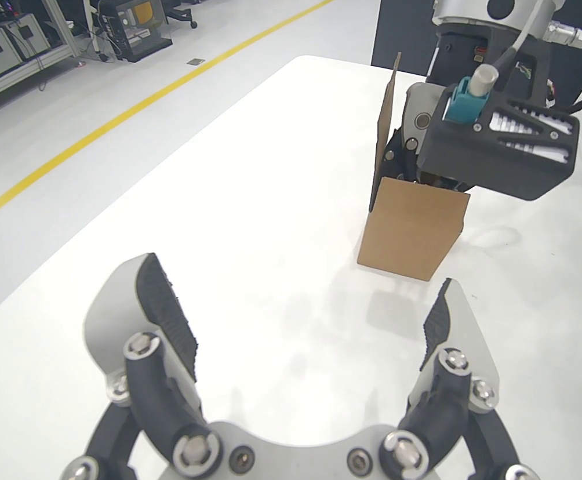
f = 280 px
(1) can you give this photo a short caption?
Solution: robot grippers and a cardboard box
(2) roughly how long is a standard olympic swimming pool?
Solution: it's 50 metres long.
(3) How far from the brown carton at <412, 231> is the point at <166, 189>?
Solution: 33.4cm
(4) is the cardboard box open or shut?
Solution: it's open
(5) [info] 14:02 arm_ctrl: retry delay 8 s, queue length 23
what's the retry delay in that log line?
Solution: 8 s
(6) I'm trying to tell which is farther from the camera, the white table at <215, 188> or the point at <401, 440>.
Solution: The white table at <215, 188>
(7) Report the depth value at the brown carton at <412, 231>.
Solution: 25.0cm
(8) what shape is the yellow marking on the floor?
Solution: it's a long, straight stripe.
